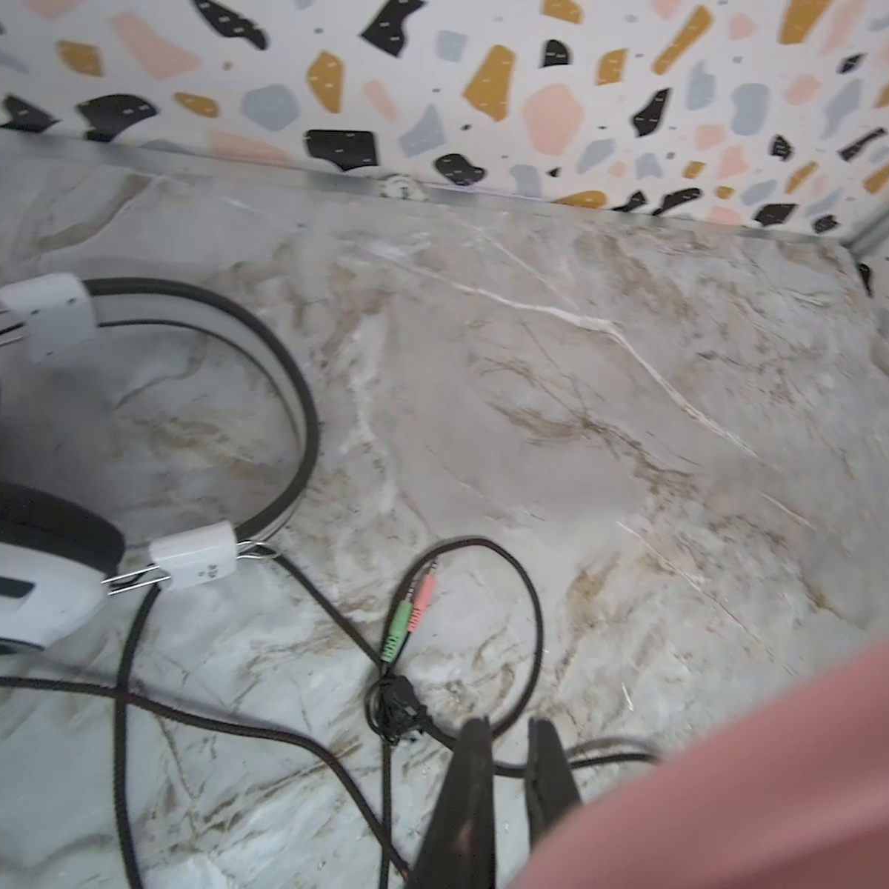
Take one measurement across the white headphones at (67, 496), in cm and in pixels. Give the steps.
Actual size ≈ 17.0 cm
Edges: (67, 275), (67, 633)
Apparent size = 633 − 275 = 358 px
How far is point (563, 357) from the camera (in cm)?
42.4
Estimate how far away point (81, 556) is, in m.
0.21
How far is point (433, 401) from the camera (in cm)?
36.8
